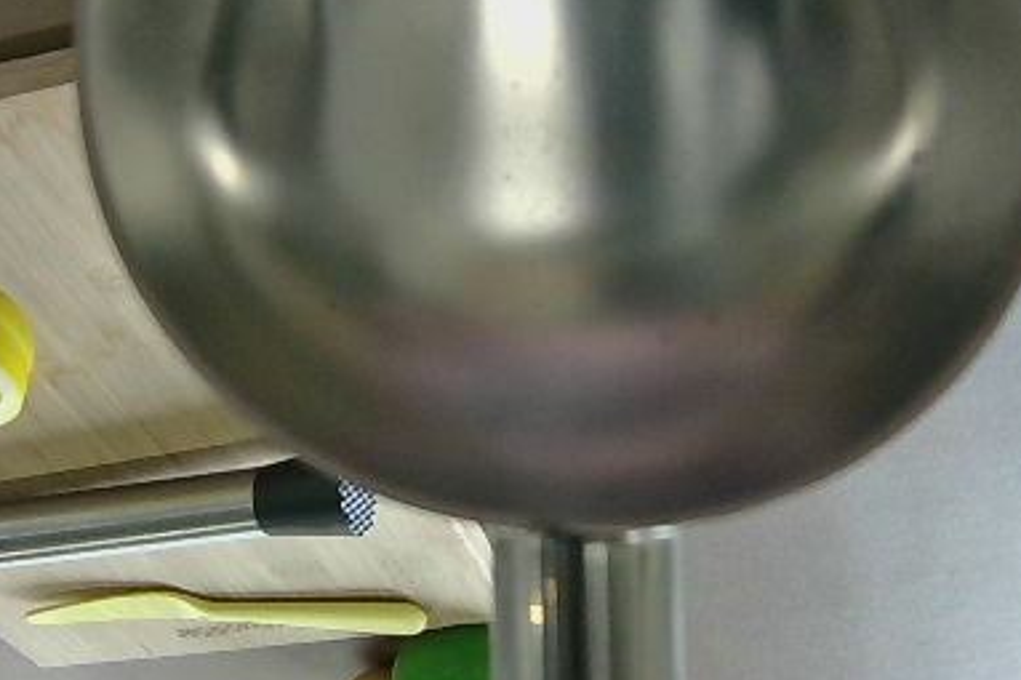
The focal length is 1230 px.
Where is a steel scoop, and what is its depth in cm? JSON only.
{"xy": [574, 17], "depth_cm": 11.2}
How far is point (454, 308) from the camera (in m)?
0.113
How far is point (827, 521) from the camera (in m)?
0.500
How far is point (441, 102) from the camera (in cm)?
11.2
